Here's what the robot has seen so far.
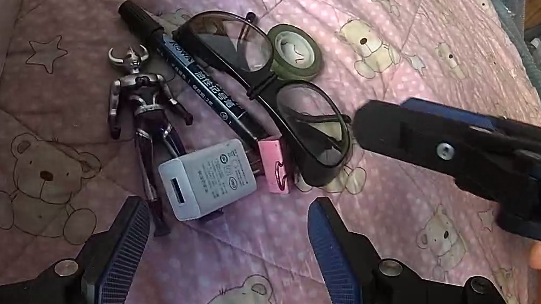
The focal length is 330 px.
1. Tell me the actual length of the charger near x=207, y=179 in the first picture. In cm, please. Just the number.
4.6
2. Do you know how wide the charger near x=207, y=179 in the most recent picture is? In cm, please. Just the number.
3.0
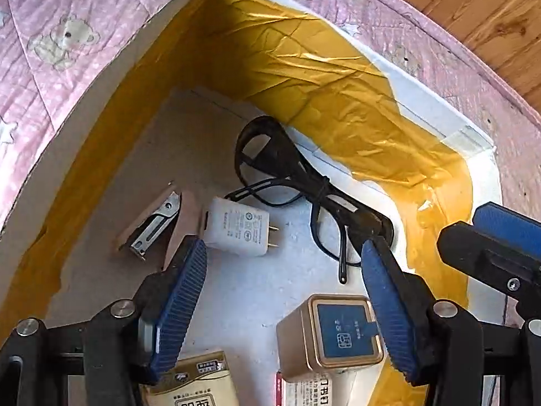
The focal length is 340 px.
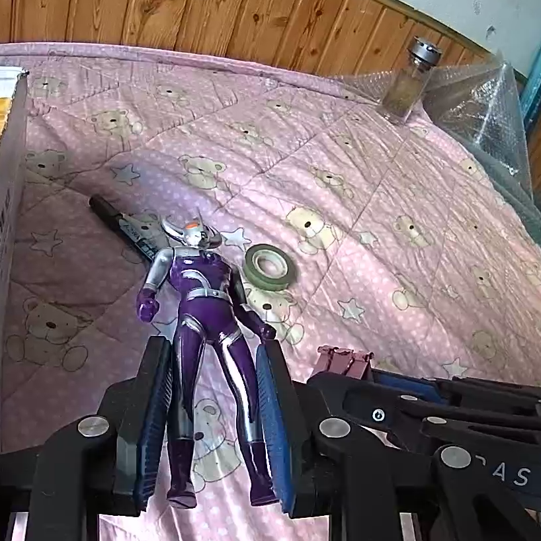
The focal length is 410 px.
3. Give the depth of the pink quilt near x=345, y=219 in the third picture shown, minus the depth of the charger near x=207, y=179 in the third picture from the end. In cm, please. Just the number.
30.4
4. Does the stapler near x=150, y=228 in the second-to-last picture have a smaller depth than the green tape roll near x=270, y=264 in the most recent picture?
Yes.
